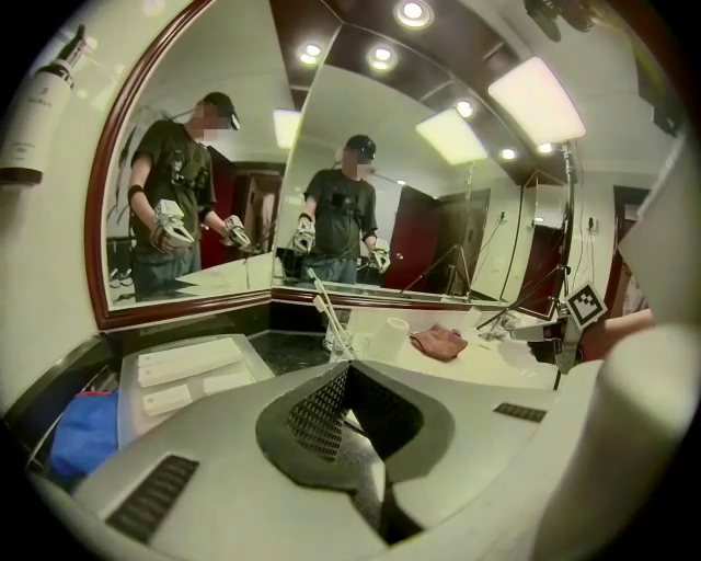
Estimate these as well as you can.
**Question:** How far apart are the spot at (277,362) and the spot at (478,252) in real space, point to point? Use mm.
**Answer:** 1951 millimetres

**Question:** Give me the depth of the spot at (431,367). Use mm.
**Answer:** 405 millimetres

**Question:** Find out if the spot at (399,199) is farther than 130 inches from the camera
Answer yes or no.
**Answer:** no

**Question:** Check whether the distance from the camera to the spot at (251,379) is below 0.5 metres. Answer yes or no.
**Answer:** yes

